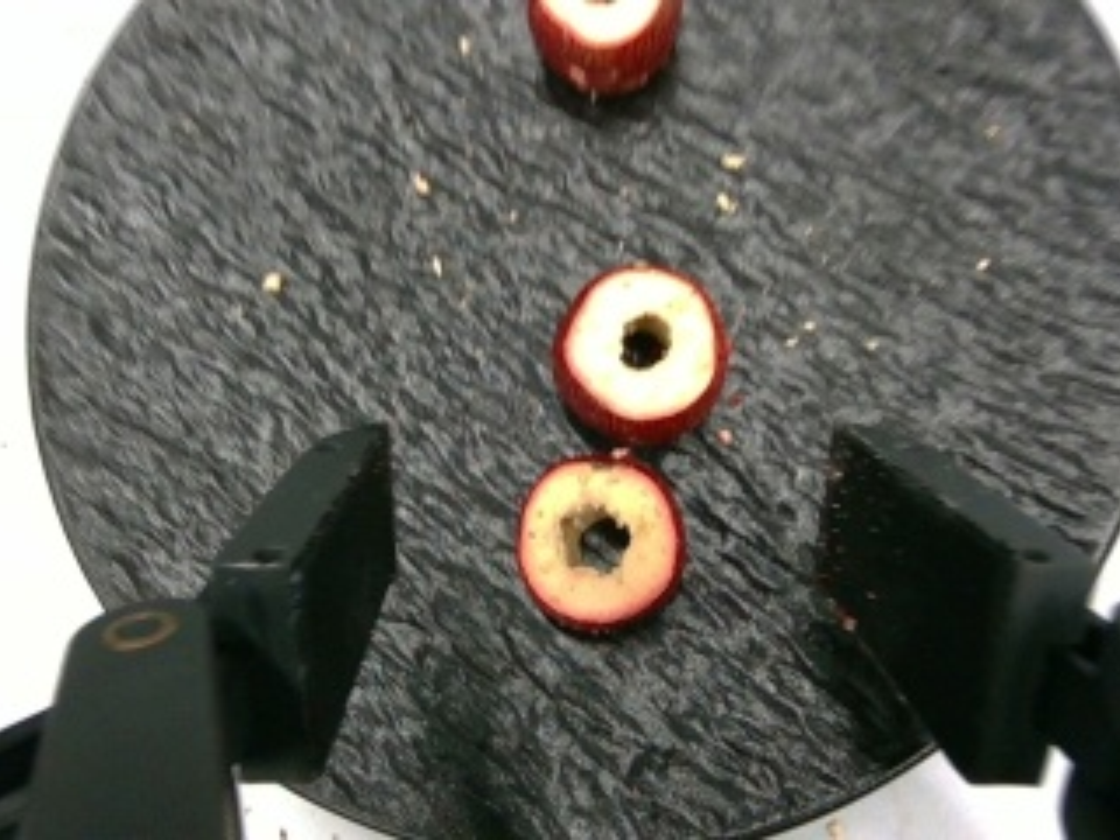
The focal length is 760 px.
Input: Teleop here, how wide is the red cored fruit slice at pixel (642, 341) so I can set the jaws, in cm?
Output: 2.9 cm
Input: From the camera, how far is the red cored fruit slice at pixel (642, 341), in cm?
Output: 13.6 cm
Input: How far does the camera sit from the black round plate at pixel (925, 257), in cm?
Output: 14.0 cm
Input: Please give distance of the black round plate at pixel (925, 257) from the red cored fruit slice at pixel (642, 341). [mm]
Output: 55 mm
